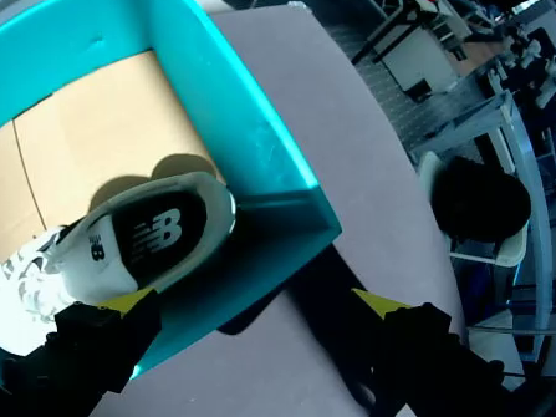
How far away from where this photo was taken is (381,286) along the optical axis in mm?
361

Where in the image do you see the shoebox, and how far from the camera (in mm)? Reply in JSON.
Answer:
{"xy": [249, 103], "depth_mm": 173}

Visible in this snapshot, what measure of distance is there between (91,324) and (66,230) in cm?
21.7

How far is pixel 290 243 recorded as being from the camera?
203 millimetres

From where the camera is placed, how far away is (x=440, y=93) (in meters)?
2.063

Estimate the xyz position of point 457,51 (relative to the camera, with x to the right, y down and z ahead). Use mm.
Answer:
(1383, -1135, 1357)

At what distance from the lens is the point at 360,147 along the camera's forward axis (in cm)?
38.4

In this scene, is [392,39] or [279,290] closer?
[279,290]

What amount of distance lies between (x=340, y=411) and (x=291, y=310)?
0.676 feet

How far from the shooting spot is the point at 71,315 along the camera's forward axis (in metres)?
0.060

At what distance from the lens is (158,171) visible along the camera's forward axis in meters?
0.259

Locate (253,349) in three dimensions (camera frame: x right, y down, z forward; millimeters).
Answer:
(-26, 164, 274)

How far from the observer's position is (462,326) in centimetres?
45.8

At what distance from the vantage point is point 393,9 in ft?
6.203

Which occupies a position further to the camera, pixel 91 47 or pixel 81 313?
pixel 91 47

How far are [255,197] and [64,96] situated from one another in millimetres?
267

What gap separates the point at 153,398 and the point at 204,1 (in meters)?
1.864

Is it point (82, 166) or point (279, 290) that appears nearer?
point (82, 166)
